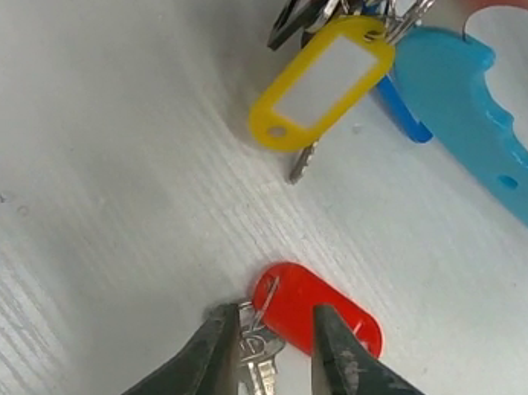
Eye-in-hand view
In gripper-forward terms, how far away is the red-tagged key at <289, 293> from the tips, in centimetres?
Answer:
2.2 centimetres
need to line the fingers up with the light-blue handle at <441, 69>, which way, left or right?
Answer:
right
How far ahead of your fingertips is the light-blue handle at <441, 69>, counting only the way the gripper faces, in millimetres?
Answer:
51 millimetres
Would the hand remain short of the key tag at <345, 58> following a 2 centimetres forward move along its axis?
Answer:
yep
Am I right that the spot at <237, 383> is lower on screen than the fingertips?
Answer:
yep
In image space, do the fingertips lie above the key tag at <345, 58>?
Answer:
nope
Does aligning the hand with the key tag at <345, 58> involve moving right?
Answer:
yep
